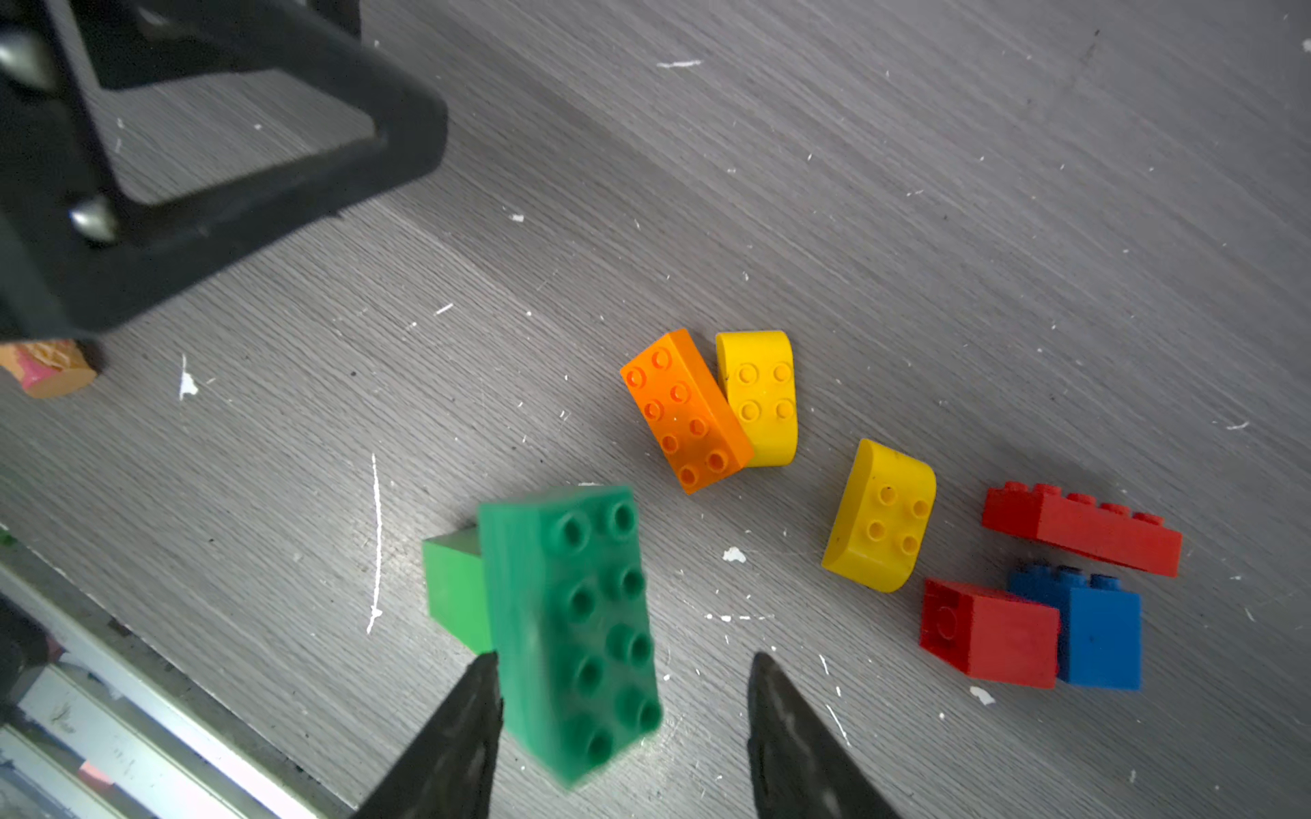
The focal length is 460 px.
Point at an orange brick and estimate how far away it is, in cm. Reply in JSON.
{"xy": [707, 450], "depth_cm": 20.1}
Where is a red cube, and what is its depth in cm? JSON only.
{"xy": [985, 629], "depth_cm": 19.4}
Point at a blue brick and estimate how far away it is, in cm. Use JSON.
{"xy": [1099, 650], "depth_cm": 19.4}
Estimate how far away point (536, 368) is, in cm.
23.0
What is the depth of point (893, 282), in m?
0.24
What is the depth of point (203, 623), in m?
0.22
